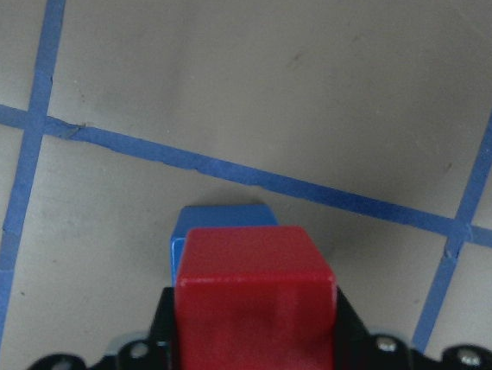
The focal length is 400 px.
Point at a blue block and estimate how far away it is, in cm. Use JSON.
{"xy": [251, 214], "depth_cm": 20.1}
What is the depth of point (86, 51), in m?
0.205
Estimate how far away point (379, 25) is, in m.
0.206
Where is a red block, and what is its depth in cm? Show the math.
Location: (255, 292)
Opposite edges: (175, 298), (336, 298)
Size in the image = 336 - 175 = 161 px
Real size ~ 5.3 cm
Distance = focal length * real size / size in the image = 400 * 5.3 / 161 = 13.2 cm
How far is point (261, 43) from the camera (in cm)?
20.6
